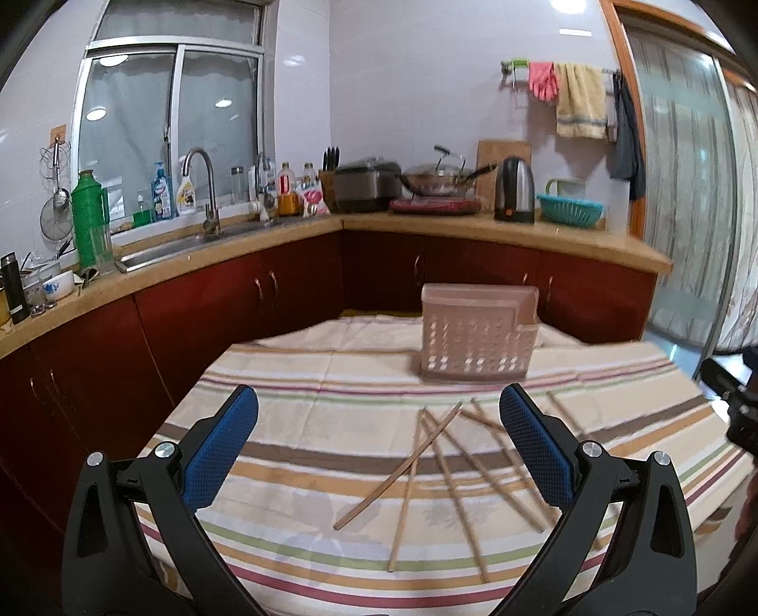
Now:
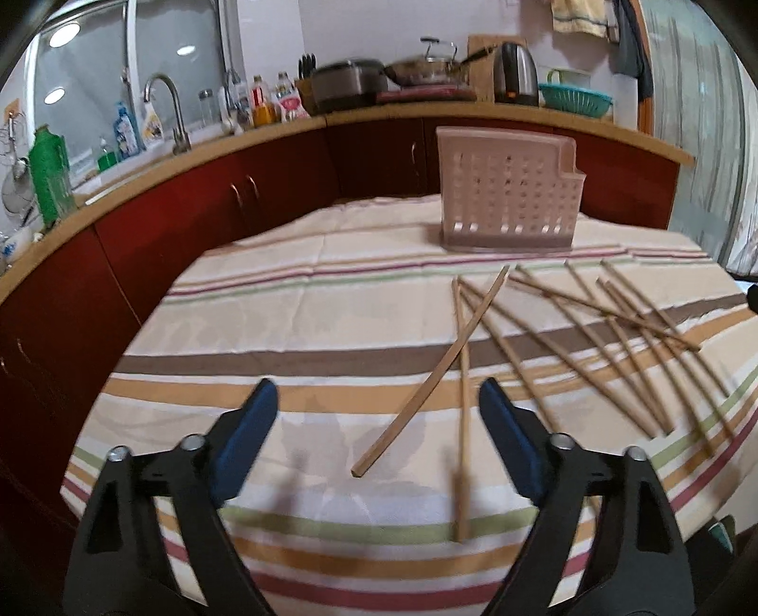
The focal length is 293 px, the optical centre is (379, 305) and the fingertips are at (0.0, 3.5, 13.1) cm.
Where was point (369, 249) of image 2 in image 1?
[364, 373]
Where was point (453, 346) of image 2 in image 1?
[408, 459]
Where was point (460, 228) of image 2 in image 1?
[433, 367]
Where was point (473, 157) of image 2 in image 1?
[446, 318]
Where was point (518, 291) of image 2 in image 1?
[467, 420]
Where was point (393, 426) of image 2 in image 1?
[361, 504]
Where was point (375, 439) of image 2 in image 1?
[350, 510]
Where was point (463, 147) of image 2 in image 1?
[438, 311]
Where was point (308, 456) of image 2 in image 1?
[308, 514]
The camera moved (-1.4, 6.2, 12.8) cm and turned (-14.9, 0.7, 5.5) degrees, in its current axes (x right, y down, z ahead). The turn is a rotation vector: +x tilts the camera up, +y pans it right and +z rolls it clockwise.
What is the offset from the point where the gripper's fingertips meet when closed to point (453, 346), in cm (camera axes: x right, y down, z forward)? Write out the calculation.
Match in image 1: (408, 459)
Lens distortion: too large to triangulate
Estimated depth ≈ 22.5 cm
Right of the camera = (x - centre x) · depth / focal length = (453 - 379) · 22.5 / 293 = 5.7 cm
Down from the camera = (y - centre y) · depth / focal length = (346 - 305) · 22.5 / 293 = 3.1 cm
From the fingertips = (right, down, depth) - fingertips = (5.7, 3.1, 22.5) - (0.0, 3.5, 13.1) = (5.7, -0.4, 9.4) cm
Between the fingers? no
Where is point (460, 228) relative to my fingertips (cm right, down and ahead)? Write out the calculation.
Match in image 1: (433, 367)
Lens distortion: too large to triangulate
Estimated depth ≈ 33.1 cm
Right of the camera ≈ 9.6 cm
Down from the camera ≈ -9.2 cm
From the fingertips = (right, down, depth) - fingertips = (9.6, -9.2, 33.1) - (0.0, 3.5, 13.1) = (9.6, -12.7, 20.0) cm
Between the fingers? no
